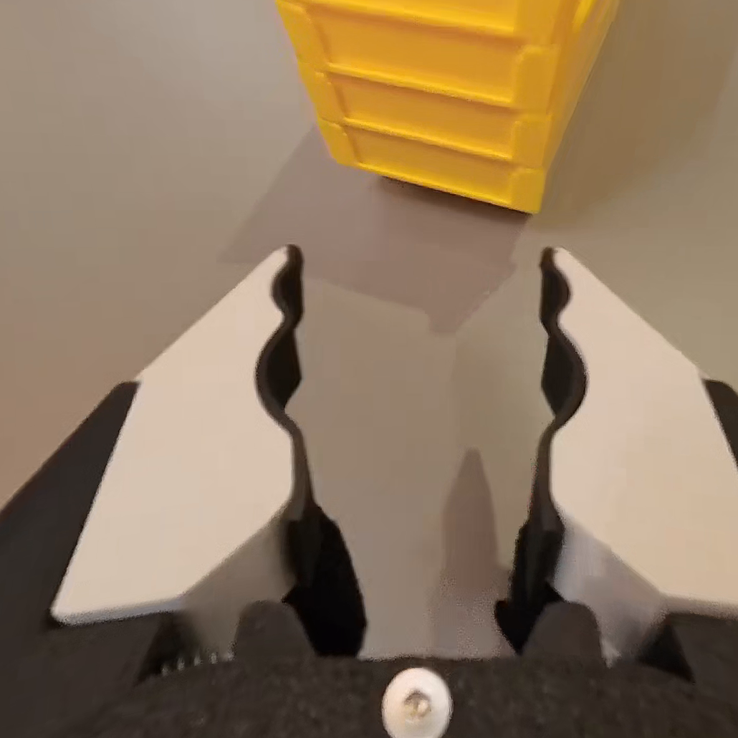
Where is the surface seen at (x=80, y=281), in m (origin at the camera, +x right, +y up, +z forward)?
(-0.137, 0.045, 0.293)

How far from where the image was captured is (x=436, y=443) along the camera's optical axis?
0.225m

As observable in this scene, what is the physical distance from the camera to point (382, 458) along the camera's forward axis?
22.7 cm

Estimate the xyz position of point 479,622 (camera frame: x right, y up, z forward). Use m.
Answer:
(0.039, -0.082, 0.199)

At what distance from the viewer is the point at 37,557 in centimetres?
7.3

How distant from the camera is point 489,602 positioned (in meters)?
0.200

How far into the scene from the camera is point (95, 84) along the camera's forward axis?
1.157ft

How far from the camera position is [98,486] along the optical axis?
0.262 feet

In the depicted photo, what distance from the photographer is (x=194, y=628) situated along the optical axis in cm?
6.9

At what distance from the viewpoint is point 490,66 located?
6.82 inches

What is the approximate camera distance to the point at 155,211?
0.991ft

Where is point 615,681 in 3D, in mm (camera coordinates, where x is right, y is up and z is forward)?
(22, -27, 52)
